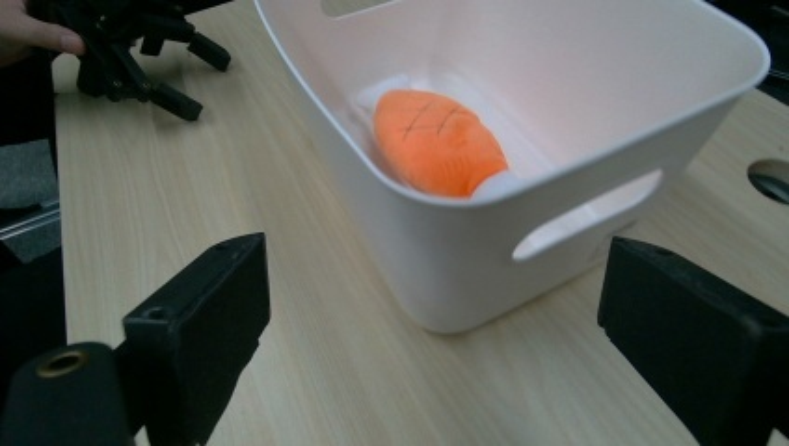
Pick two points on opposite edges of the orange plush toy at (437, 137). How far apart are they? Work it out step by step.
True size ≈ 6.9 cm
Opposite edges: (395, 168), (472, 112)
Apparent size = √((472 − 395)² + (168 − 112)²) = 95 px
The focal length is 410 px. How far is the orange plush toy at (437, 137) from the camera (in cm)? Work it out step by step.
Distance = focal length × true size ÷ apparent size = 410 × 6.9 ÷ 95 = 29.8 cm
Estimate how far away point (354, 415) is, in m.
0.237
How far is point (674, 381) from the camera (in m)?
0.074
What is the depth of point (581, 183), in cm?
15.1
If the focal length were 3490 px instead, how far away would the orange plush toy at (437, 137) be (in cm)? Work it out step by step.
Distance = focal length × true size ÷ apparent size = 3490 × 6.9 ÷ 95 = 253.5 cm
